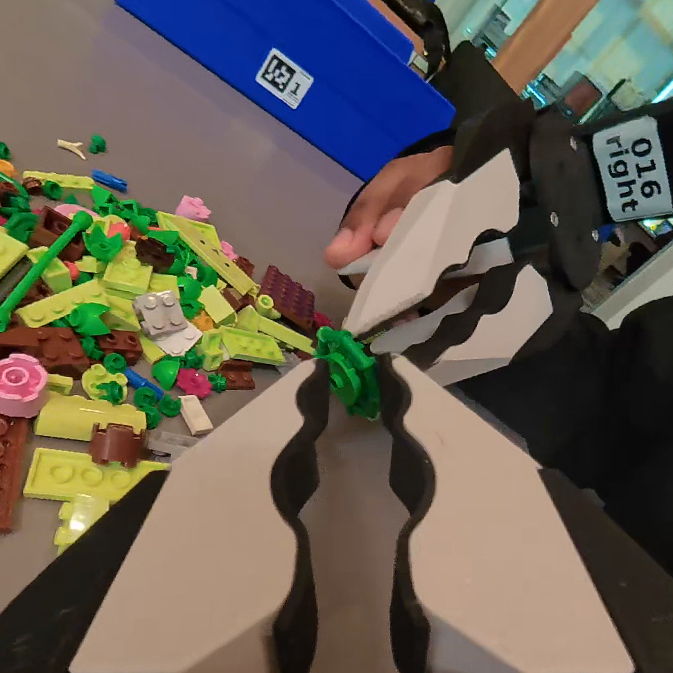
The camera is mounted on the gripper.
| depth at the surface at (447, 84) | 104.5in |
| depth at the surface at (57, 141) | 11.6in |
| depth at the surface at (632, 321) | 16.7in |
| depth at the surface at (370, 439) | 10.9in |
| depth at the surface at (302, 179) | 18.5in |
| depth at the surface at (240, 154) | 16.8in |
